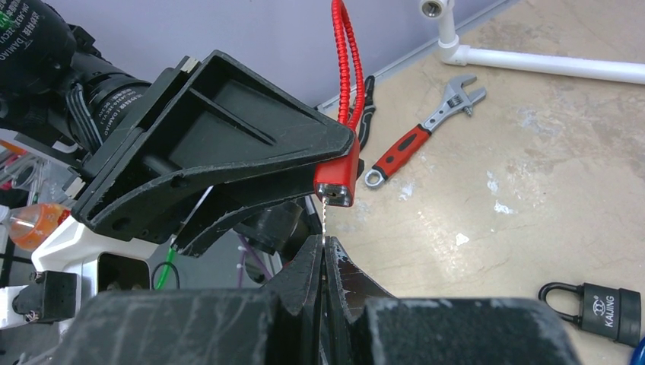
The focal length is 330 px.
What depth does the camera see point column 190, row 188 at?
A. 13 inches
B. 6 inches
B. 6 inches
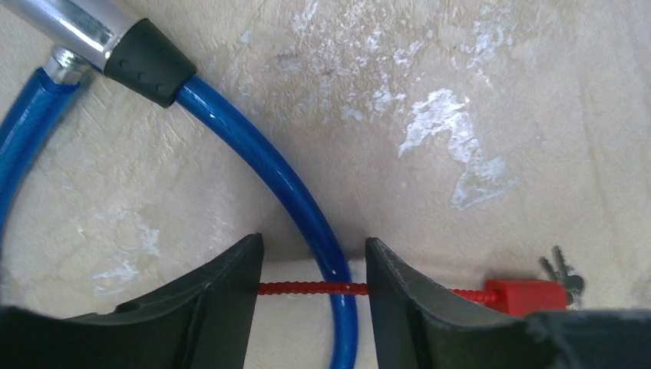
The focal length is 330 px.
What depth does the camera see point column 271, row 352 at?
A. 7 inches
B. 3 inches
A. 7 inches
